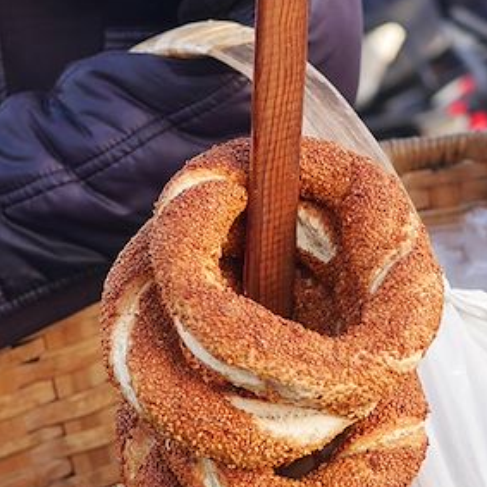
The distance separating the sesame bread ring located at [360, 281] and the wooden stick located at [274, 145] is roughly 7.8 cm.
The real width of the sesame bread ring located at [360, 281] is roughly 14.2 cm.
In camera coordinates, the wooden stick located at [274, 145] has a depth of 96.2 cm.
